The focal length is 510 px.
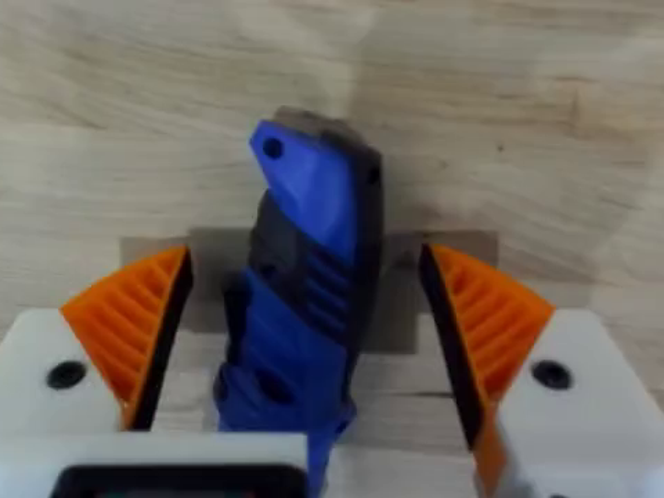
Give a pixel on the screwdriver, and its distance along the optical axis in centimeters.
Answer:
(305, 263), 18.8 centimeters

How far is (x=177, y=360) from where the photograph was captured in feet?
0.72

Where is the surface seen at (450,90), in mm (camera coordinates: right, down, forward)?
(42, -57, 184)

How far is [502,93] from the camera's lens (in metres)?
0.18

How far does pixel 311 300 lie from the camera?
19.2 centimetres

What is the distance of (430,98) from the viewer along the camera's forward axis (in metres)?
0.18

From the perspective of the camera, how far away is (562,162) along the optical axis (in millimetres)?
194

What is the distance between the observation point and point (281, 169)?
182mm

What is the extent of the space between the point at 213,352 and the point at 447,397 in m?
0.11

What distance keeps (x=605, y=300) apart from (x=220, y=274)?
15.8cm

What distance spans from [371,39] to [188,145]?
0.08m

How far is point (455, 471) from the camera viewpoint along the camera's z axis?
0.24 meters

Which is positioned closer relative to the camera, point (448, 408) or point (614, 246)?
point (614, 246)

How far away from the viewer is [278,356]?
195mm

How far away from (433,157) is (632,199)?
0.255 feet

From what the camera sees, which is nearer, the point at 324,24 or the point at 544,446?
the point at 544,446

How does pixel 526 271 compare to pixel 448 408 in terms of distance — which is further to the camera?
pixel 448 408

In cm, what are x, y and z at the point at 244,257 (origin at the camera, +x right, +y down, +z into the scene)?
(-3.6, 0.4, 20.5)
